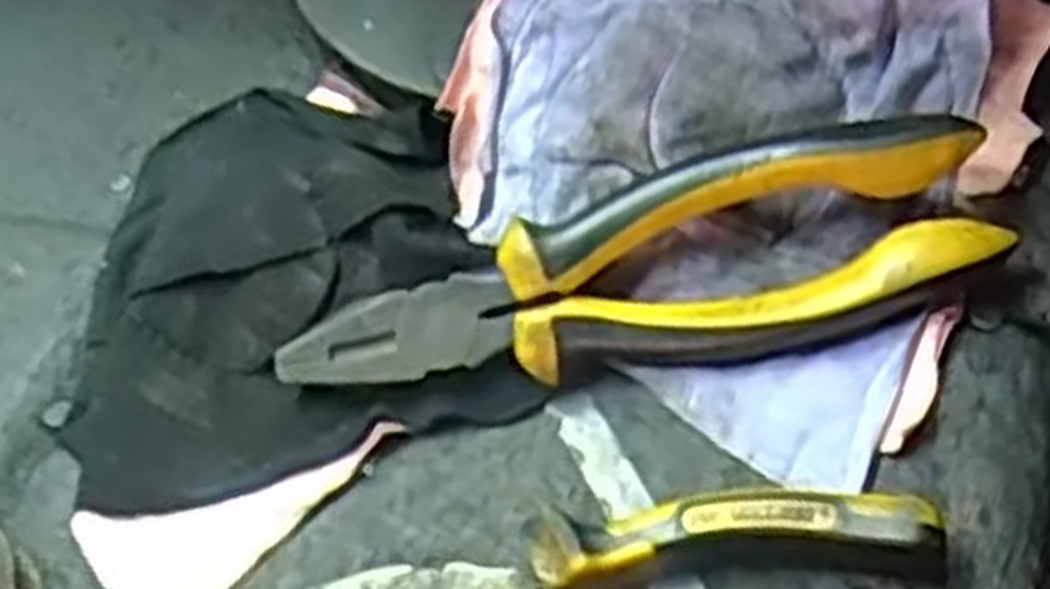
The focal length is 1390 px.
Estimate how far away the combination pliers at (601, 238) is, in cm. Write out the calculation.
Edges: (302, 387), (980, 218)
True span across the view: about 19.3 cm
Span in the image = sqrt((980 - 302)^2 + (387 - 218)^2) = 699 px
Distance from the camera = focal length * true span / span in the image = 1390 * 19.3 / 699 = 38.4 cm
